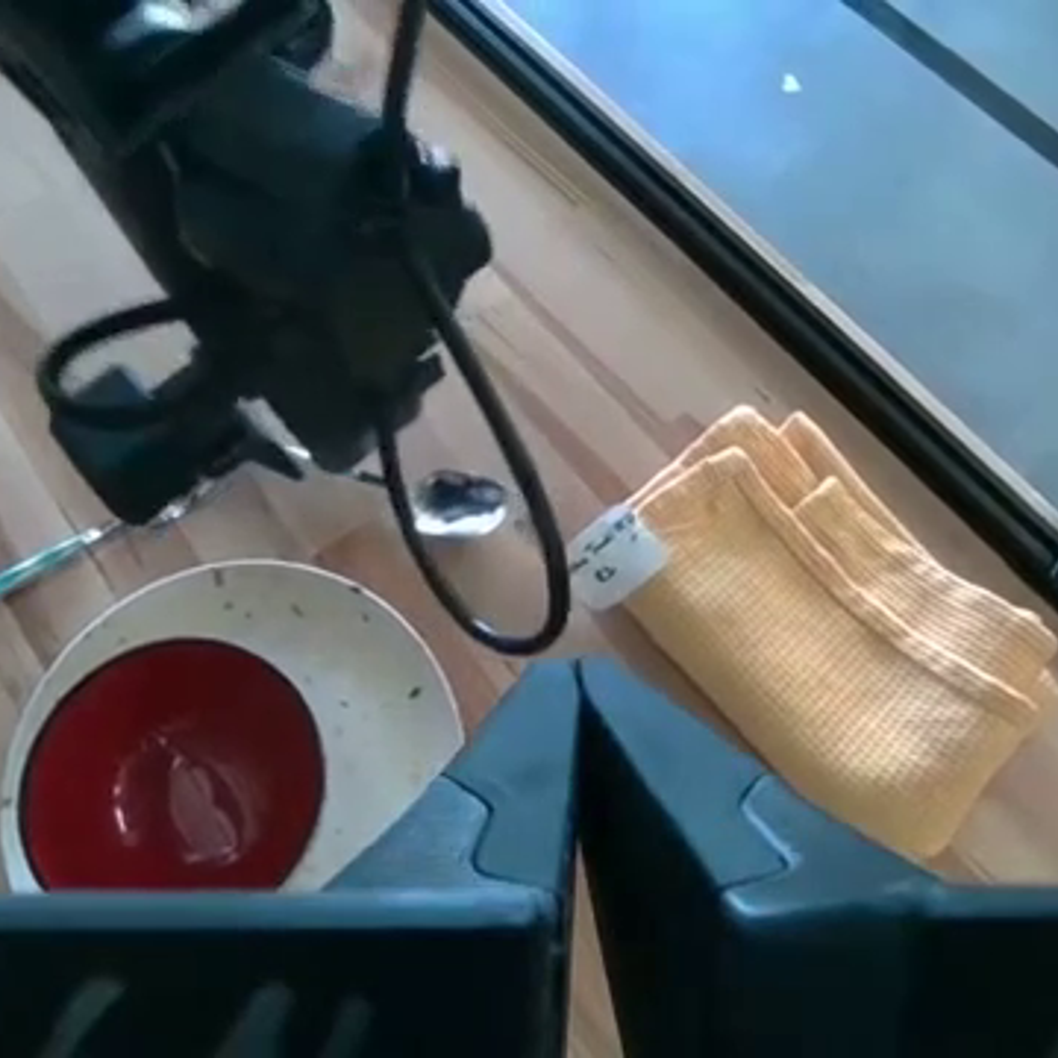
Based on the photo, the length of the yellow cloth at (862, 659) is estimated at 19.0cm.
